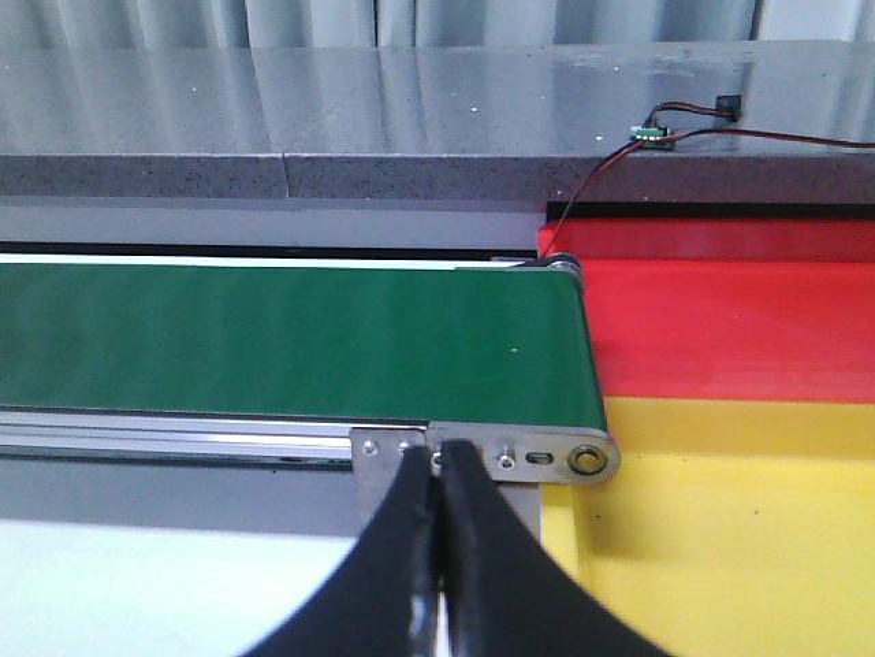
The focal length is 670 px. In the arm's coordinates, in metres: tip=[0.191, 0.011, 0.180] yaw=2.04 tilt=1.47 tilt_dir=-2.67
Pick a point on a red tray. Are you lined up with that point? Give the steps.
Red tray: pixel (740, 314)
Going straight down, the gripper lands: below the picture
Offset right in the picture ≈ 0.211 m
Offset up in the picture ≈ 0.349 m
Picture right, in the arm's axes = (cos(yaw), sin(yaw)) = (cos(2.04), sin(2.04)) = (-0.452, 0.892)
Picture up, in the arm's axes = (-sin(yaw), cos(yaw)) = (-0.892, -0.452)
Move = offset right * picture right + offset up * picture up = 0.211 * (-0.452, 0.892) + 0.349 * (-0.892, -0.452) = (-0.407, 0.030) m
Target = tip + move = (0.191, 0.011) + (-0.407, 0.030) = (-0.216, 0.041) m
Distance to move = sqrt((-0.407)^2 + 0.030^2) = 0.408 m
Lined up (within 0.02 m)? 0.408 >= 0.02, so no
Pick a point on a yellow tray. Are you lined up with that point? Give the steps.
Yellow tray: pixel (740, 546)
Going straight down, the gripper lands: below the picture
Offset right in the picture ≈ 0.128 m
Offset up in the picture ≈ 0.140 m
Picture right, in the arm's axes = (cos(yaw), sin(yaw)) = (cos(2.04), sin(2.04)) = (-0.452, 0.892)
Picture up, in the arm's axes = (-sin(yaw), cos(yaw)) = (-0.892, -0.452)
Move = offset right * picture right + offset up * picture up = 0.128 * (-0.452, 0.892) + 0.140 * (-0.892, -0.452) = (-0.183, 0.051) m
Target = tip + move = (0.191, 0.011) + (-0.183, 0.051) = (0.008, 0.062) m
Distance to move = sqrt((-0.183)^2 + 0.051^2) = 0.190 m
Lined up (within 0.02 m)? 0.190 >= 0.02, so no
